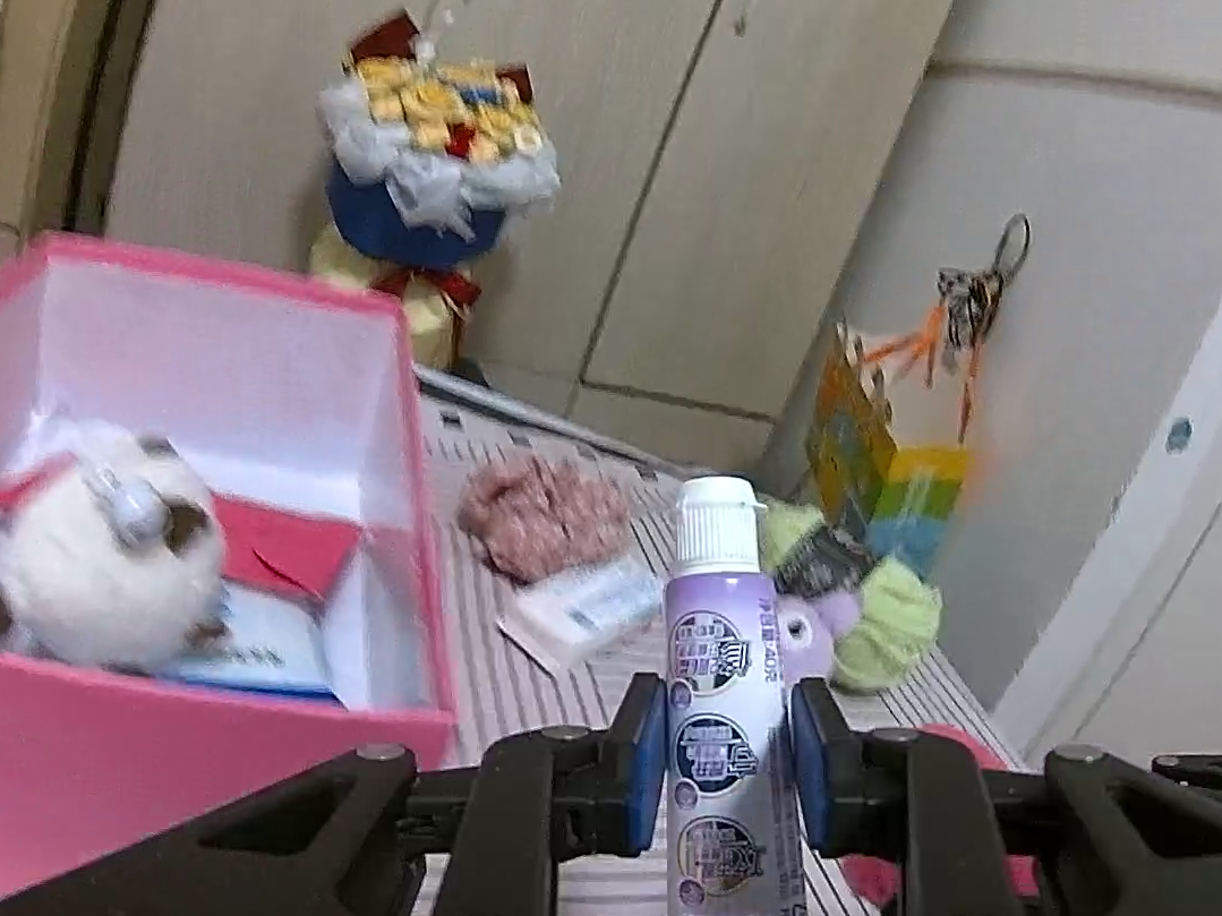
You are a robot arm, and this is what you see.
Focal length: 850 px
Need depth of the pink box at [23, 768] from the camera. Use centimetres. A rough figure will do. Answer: Maybe 15 cm.
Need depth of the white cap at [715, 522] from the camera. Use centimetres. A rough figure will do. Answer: Maybe 16 cm.
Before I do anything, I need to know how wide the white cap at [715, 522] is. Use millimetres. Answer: 15 mm or so.
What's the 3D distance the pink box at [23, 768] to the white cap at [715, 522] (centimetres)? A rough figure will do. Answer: 18 cm or so.
